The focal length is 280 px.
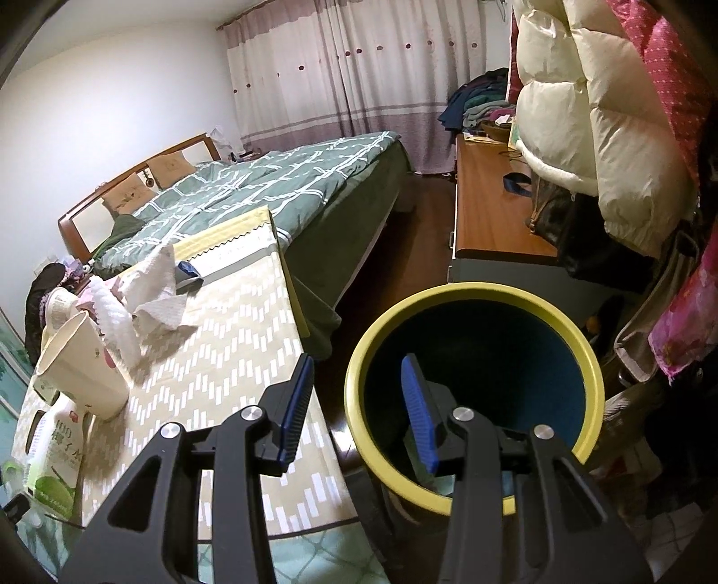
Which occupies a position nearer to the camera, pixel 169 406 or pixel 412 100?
pixel 169 406

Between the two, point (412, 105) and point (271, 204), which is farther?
point (412, 105)

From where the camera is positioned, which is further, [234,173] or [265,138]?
[265,138]

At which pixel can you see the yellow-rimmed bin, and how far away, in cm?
(359, 355), 24.1 cm

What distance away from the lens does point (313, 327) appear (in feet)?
2.664

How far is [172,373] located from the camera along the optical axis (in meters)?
0.199

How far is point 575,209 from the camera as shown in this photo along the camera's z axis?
27.6 cm

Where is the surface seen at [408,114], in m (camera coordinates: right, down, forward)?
(0.518, -1.780, 2.290)

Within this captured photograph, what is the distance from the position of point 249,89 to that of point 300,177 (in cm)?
258.7

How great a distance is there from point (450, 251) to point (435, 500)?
1606 mm

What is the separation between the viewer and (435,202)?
84.62 inches

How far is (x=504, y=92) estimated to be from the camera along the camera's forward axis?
147.8cm

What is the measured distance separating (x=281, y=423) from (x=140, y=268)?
10.62 inches

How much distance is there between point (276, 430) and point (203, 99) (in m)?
3.580

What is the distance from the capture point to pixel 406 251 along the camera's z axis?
167.6 cm

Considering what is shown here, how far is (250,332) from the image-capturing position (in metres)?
0.221

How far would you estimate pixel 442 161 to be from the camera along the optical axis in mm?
2480

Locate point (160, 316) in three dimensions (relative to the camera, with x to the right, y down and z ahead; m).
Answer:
(-0.197, 0.024, 0.227)
